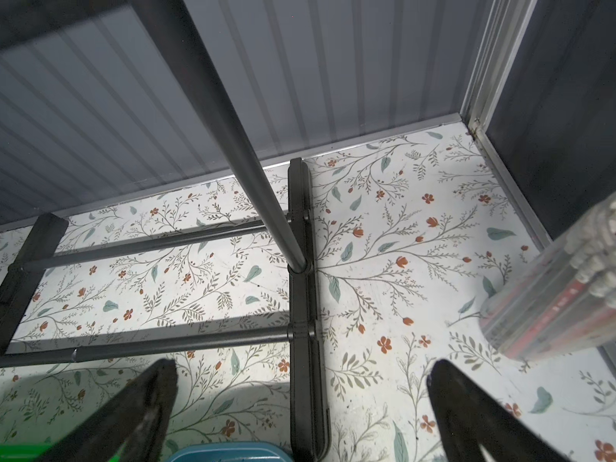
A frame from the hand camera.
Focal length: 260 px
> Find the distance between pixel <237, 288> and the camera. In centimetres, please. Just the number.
39.6
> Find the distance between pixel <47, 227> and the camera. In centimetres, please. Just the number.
52.8
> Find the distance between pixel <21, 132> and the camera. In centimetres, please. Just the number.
45.8
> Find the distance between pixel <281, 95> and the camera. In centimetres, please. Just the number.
43.5
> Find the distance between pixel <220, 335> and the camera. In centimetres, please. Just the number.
33.2
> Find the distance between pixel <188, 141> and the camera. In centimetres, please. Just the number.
49.8
